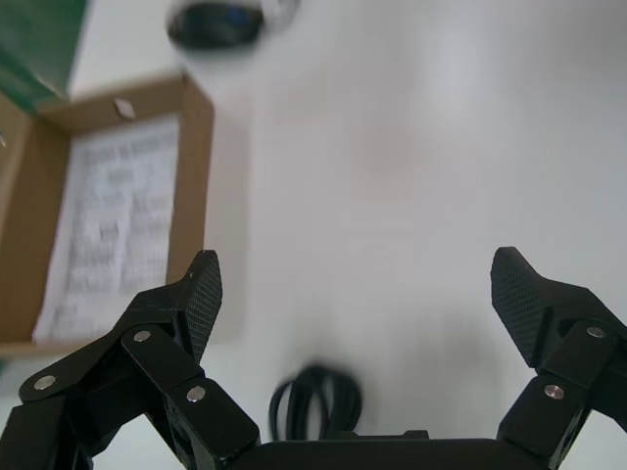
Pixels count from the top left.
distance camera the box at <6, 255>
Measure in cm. 38.1
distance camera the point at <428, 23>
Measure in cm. 38.0
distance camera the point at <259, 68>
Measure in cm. 42.0
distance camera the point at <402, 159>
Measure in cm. 34.5
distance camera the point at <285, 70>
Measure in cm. 41.0
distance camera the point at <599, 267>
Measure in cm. 27.7
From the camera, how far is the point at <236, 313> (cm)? 33.7
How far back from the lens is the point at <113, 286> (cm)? 38.3
